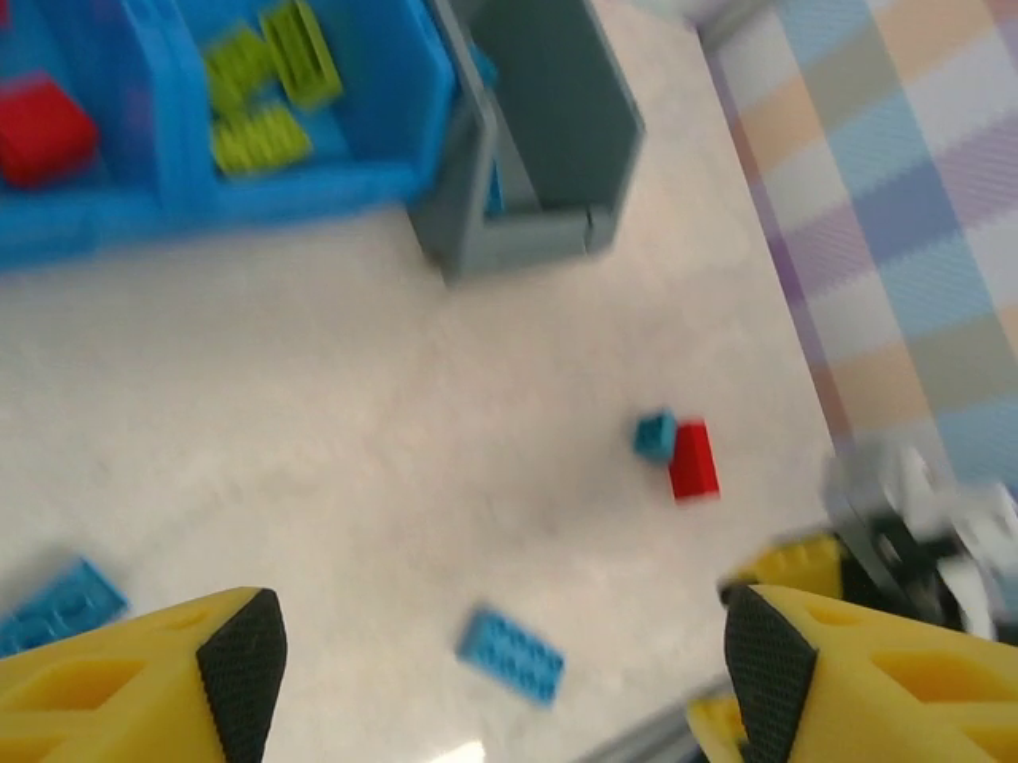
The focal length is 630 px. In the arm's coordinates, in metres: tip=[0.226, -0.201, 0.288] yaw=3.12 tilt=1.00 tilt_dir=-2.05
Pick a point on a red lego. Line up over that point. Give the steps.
Red lego: at (691, 469)
Spot straight below the gripper: (182, 639)
Gap right in the image ≈ 0.350 m
Gap up in the image ≈ 0.129 m
Image right, in the arm's axes = (cos(yaw), sin(yaw)) = (cos(3.12), sin(3.12)) = (-1.000, 0.022)
Image up, in the arm's axes = (-sin(yaw), cos(yaw)) = (-0.022, -1.000)
Move = gap right * image right + gap up * image up = 0.350 * (-1.000, 0.022) + 0.129 * (-0.022, -1.000) = (-0.353, -0.121) m
New position = tip + move = (0.226, -0.201) + (-0.353, -0.121) = (-0.127, -0.322) m
Distance to move = sqrt((-0.353)^2 + (-0.121)^2) = 0.373 m
Lined up before moving (within 0.02 m)? 0.373 >= 0.02, so no
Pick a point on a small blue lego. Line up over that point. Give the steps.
Small blue lego: at (497, 644)
Spot straight below the gripper: (182, 639)
Gap right in the image ≈ 0.168 m
Gap up in the image ≈ -0.002 m
Image right, in the arm's axes = (cos(yaw), sin(yaw)) = (cos(3.12), sin(3.12)) = (-1.000, 0.022)
Image up, in the arm's axes = (-sin(yaw), cos(yaw)) = (-0.022, -1.000)
Move = gap right * image right + gap up * image up = 0.168 * (-1.000, 0.022) + (-0.002) * (-0.022, -1.000) = (-0.168, 0.006) m
New position = tip + move = (0.226, -0.201) + (-0.168, 0.006) = (0.058, -0.195) m
Distance to move = sqrt((-0.168)^2 + 0.006^2) = 0.168 m
Lined up before moving (within 0.02 m)? 0.168 >= 0.02, so no
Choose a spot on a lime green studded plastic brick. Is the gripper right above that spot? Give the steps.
Lime green studded plastic brick: at (306, 67)
Spot straight below the gripper: (182, 639)
Gap right in the image ≈ 0.006 m
Gap up in the image ≈ 0.343 m
Image right, in the arm's axes = (cos(yaw), sin(yaw)) = (cos(3.12), sin(3.12)) = (-1.000, 0.022)
Image up, in the arm's axes = (-sin(yaw), cos(yaw)) = (-0.022, -1.000)
Move = gap right * image right + gap up * image up = 0.006 * (-1.000, 0.022) + 0.343 * (-0.022, -1.000) = (-0.014, -0.343) m
New position = tip + move = (0.226, -0.201) + (-0.014, -0.343) = (0.212, -0.544) m
Distance to move = sqrt((-0.014)^2 + (-0.343)^2) = 0.343 m
Lined up (within 0.02 m)? 0.343 >= 0.02, so no
